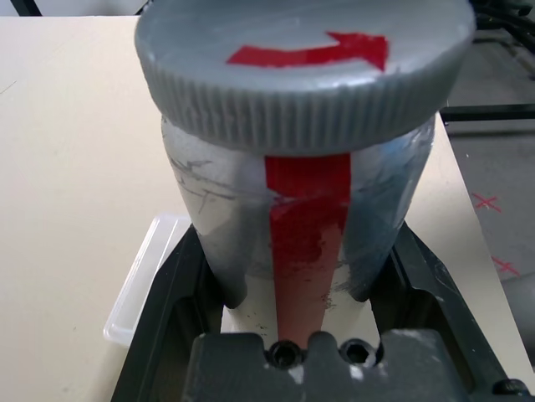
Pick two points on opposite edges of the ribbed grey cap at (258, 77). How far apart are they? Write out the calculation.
True span ≈ 4.8 cm
Endpoints: (145, 77), (455, 77)
Apparent span = 455 − 145 = 310 px
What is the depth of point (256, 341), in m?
0.06
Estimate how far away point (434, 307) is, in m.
0.07
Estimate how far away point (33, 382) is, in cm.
21.2
